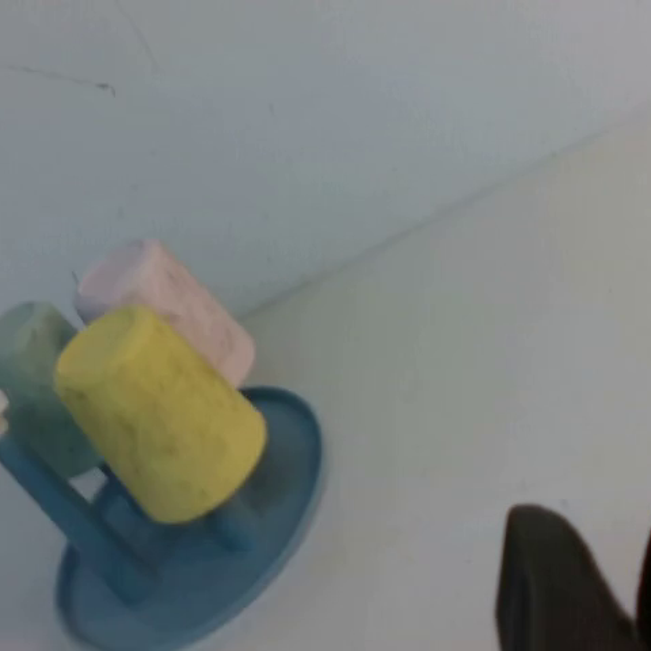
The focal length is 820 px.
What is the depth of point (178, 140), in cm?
52.9
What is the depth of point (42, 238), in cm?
57.5
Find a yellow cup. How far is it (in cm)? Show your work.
Location: (174, 430)
Endpoints: (80, 331), (231, 493)
Apparent size = √((231 − 80)² + (493 − 331)²) = 221 px
Actual size ≈ 10.2 cm
Distance from the camera = focal length × actual size ÷ apparent size = 820 × 10.2 ÷ 221 = 37.8 cm
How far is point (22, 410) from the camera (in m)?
0.423
